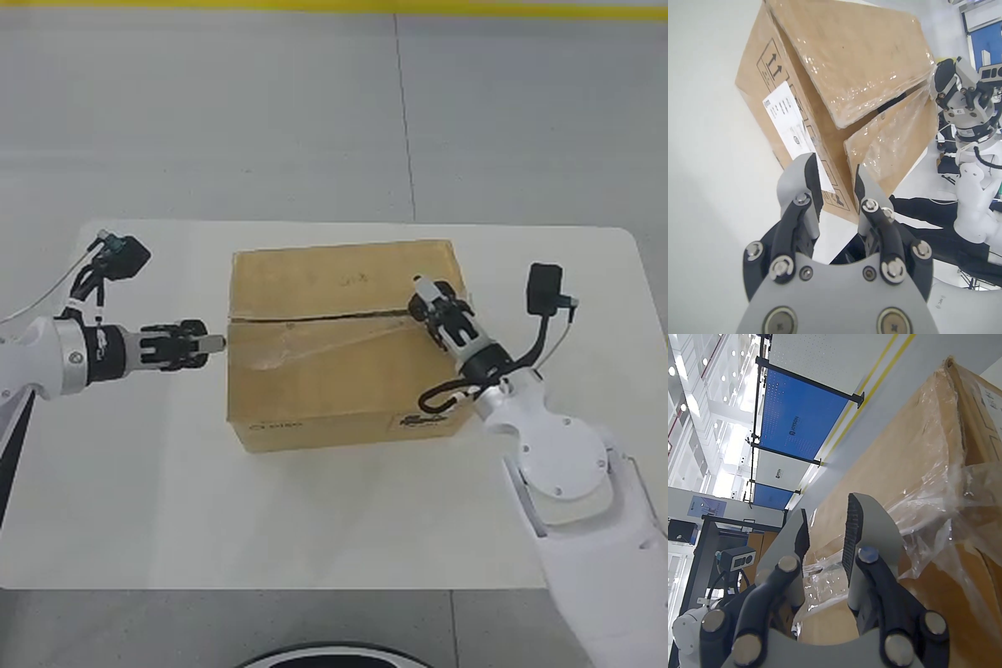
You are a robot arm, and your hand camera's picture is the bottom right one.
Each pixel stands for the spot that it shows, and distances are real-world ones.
The distance separating the spot at column 724, row 638 and the spot at column 1001, row 615 is roughly 9.6 centimetres.
The straight-line distance between the spot at column 987, row 529 and the spot at column 971, row 502 is 1.2 centimetres.
In this photo, of the spot at column 689, row 645 and the spot at column 724, row 638, the more distant one is the spot at column 689, row 645.
